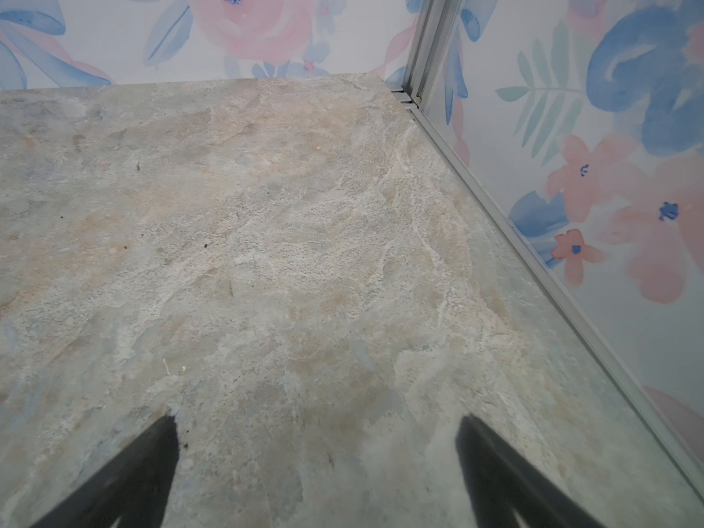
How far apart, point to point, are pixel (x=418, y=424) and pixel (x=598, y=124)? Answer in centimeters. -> About 27.5 centimeters apart.
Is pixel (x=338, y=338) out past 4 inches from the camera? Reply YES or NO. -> YES
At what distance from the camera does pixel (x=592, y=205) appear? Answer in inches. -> Looks like 11.3 inches.
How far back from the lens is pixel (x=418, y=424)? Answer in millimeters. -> Maybe 181 millimeters.
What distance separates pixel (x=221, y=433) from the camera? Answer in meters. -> Roughly 0.158 meters from the viewpoint.
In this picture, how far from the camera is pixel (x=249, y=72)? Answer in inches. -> The camera is 15.3 inches from pixel (x=249, y=72).
